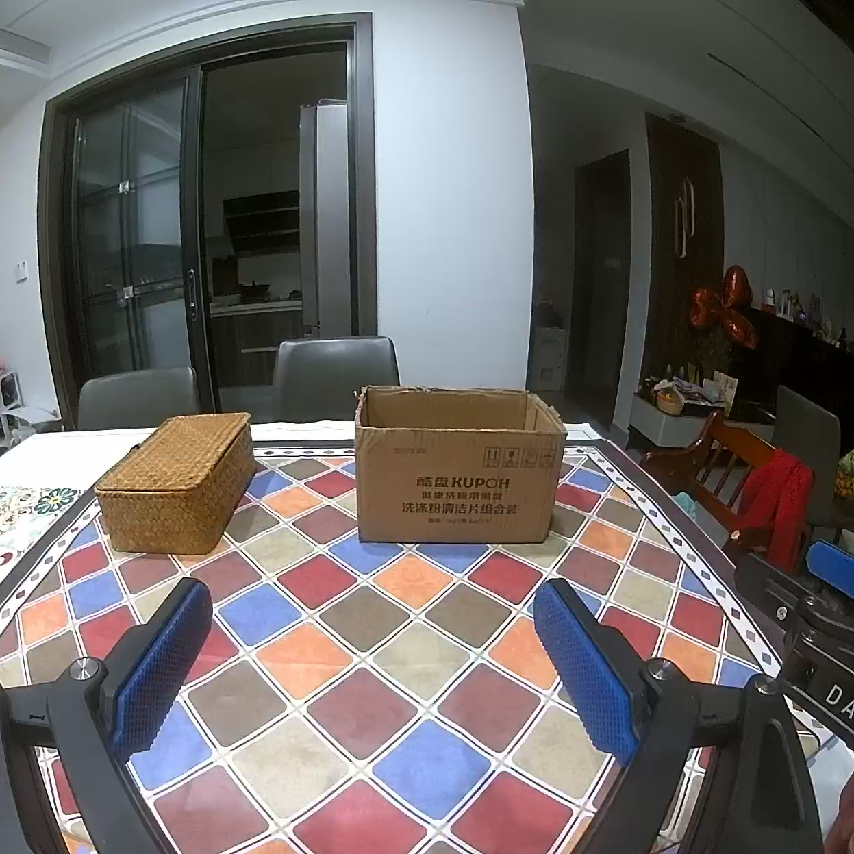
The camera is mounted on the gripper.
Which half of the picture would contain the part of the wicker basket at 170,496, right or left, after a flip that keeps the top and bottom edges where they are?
Right.
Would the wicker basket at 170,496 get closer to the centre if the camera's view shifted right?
No.
